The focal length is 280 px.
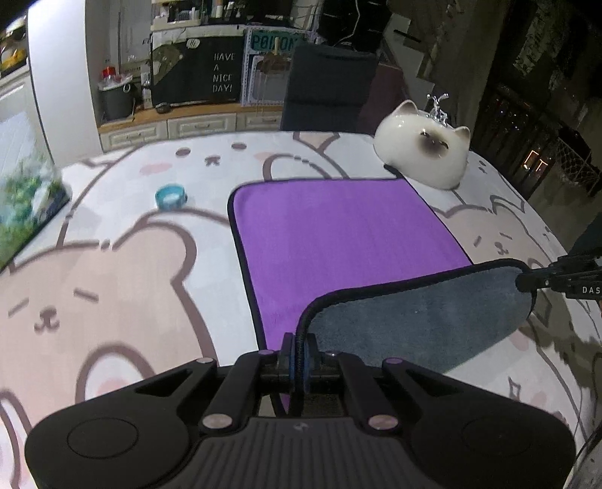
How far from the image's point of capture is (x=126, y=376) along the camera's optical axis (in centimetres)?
18.9

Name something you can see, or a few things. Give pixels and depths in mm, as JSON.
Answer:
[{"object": "purple towel", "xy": [339, 233], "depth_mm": 317}, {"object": "bear tablecloth", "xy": [113, 286], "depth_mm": 234}]

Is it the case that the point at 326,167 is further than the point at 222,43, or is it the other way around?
the point at 222,43

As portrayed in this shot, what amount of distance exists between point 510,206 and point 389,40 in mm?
1815

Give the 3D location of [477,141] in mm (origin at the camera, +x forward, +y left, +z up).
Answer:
(2374, -1938, 1463)

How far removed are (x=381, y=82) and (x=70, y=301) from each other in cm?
205.6

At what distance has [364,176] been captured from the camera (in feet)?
1.35

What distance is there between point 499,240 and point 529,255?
0.292 feet

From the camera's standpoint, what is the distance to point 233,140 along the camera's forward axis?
16.34 inches

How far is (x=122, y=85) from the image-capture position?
4.093 feet

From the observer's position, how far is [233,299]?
0.824 ft

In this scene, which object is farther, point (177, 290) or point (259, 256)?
point (259, 256)

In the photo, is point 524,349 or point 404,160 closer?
point 524,349

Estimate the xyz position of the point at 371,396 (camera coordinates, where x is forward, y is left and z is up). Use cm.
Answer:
(7.2, -2.0, -3.4)

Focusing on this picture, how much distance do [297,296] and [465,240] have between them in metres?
0.28

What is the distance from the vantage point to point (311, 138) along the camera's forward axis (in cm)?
45.9

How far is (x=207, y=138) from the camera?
16.23 inches

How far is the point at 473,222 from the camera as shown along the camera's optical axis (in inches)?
15.98
